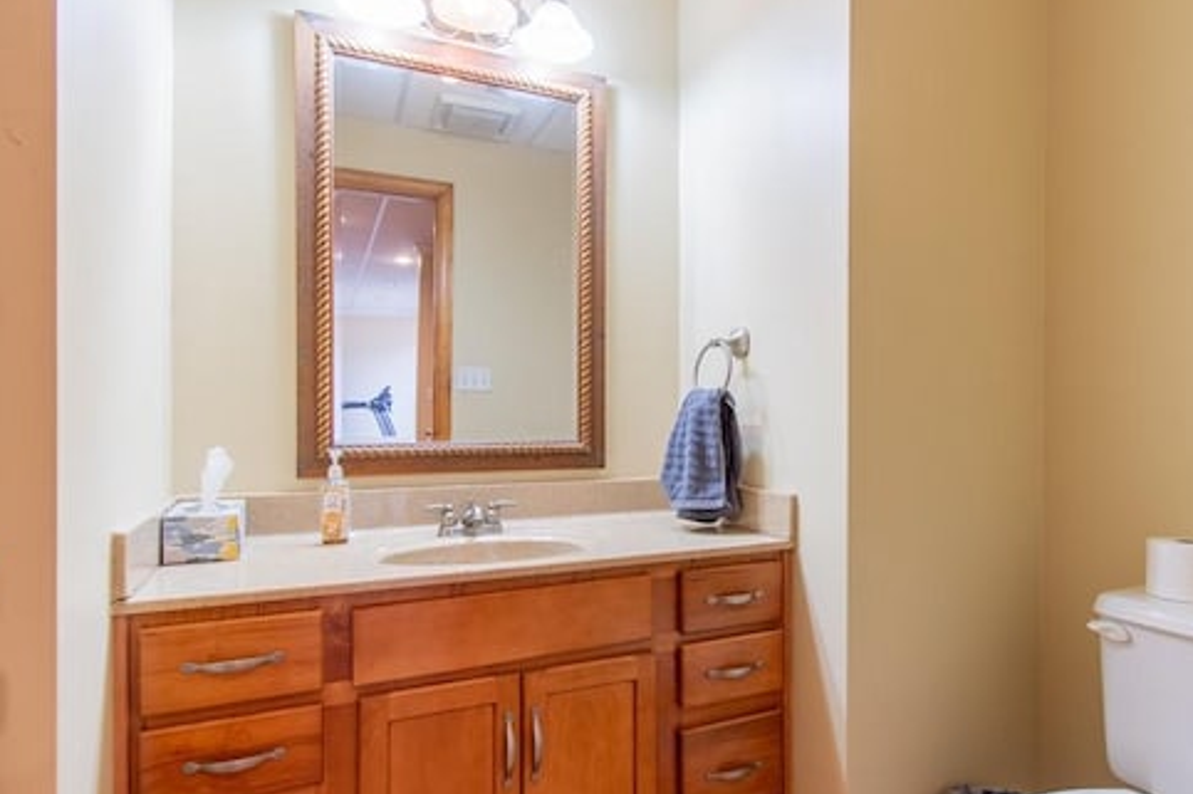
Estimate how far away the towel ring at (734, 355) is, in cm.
190.3
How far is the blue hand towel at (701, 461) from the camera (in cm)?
177.7
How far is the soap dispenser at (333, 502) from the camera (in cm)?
163.4
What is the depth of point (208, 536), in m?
1.408
